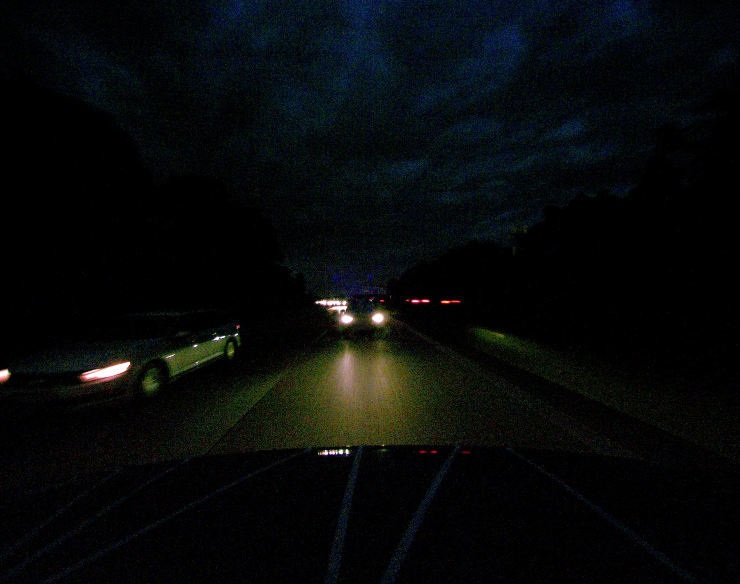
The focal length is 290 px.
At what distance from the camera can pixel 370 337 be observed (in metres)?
12.2

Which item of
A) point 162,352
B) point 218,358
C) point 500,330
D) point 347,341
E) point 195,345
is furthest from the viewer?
point 347,341

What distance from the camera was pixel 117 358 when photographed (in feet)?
14.2

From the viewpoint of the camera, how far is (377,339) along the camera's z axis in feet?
38.4

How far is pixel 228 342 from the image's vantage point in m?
7.00

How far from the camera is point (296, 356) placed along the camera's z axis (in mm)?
8581

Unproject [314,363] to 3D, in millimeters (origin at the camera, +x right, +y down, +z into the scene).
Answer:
(-1470, 1891, 7513)

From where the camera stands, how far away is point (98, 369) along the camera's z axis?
398 centimetres

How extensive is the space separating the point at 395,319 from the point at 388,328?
6.80 m

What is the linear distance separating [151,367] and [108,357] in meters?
0.67

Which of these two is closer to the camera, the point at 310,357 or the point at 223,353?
the point at 223,353

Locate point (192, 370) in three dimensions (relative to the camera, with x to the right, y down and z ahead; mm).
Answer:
(-3478, 1542, 5503)

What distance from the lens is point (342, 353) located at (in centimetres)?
878

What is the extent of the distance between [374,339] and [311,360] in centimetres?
404

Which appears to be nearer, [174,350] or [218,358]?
[174,350]

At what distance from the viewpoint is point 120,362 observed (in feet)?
13.8

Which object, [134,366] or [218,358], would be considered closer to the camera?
[134,366]

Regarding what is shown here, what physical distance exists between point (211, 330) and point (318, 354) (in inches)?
122

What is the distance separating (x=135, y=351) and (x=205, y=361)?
1.45 m

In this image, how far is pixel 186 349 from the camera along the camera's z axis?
5330mm

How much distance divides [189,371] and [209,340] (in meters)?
0.94

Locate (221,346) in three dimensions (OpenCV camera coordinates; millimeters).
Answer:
(-3484, 1266, 6602)

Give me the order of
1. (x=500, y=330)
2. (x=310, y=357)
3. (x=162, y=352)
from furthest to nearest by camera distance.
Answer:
(x=310, y=357) > (x=500, y=330) > (x=162, y=352)
